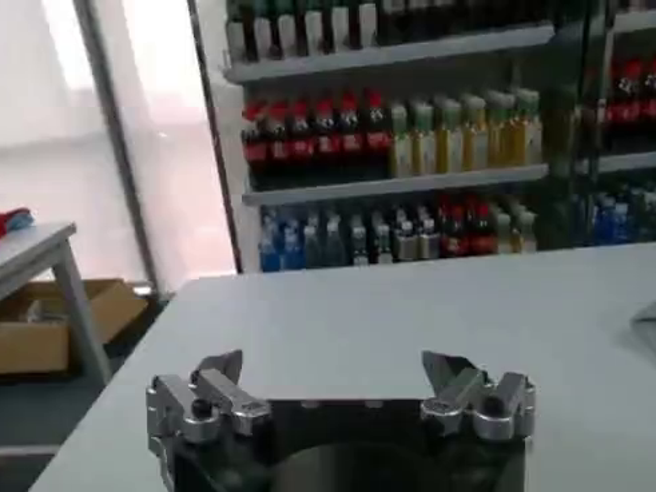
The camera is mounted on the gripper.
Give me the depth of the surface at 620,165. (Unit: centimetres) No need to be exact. Depth: 128 cm.
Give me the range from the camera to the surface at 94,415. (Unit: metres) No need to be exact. Estimated at 0.37 m.
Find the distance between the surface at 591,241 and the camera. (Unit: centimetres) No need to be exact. Estimated at 136 cm.
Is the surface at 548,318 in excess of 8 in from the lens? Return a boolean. True
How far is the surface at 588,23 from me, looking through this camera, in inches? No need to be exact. I'd say 41 in.
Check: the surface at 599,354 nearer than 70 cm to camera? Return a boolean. True
